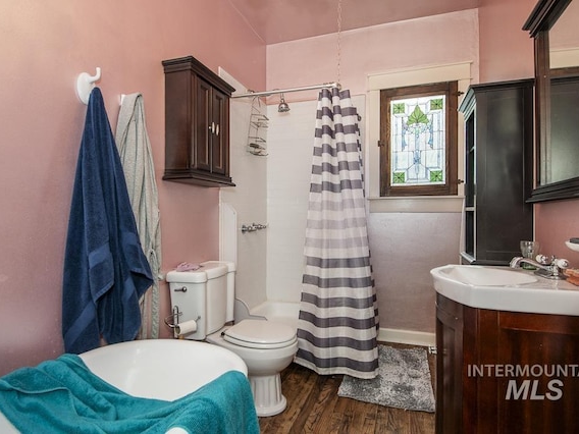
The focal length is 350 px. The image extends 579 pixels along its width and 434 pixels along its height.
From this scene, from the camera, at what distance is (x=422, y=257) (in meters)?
3.05

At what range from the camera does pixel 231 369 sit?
119 centimetres

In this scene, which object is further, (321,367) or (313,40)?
(313,40)

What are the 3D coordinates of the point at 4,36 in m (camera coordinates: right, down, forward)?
(-0.96, -0.61, 1.16)

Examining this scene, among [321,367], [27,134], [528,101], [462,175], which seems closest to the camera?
[27,134]

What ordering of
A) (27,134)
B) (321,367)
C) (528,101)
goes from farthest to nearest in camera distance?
(321,367), (528,101), (27,134)

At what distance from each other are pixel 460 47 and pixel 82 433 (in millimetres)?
3500

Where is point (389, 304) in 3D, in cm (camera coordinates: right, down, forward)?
(90, 78, 314)

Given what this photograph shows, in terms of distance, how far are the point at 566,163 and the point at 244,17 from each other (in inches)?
103

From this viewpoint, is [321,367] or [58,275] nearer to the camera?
[58,275]

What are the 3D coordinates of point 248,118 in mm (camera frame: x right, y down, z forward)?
(-363, -863, 3054)

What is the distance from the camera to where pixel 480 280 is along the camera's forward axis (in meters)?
1.53

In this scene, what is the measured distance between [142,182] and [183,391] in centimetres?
94

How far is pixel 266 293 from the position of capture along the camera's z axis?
3394 millimetres

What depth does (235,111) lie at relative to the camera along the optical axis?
2812mm

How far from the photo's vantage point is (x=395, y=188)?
3145 millimetres

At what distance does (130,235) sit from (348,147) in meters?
1.56

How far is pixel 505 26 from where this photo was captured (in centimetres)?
224

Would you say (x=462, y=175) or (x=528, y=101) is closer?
(x=528, y=101)

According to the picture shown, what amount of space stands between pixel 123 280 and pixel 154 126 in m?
0.89

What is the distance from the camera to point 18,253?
1201 millimetres

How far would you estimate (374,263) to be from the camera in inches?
125

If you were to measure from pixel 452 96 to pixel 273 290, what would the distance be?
2.36 metres
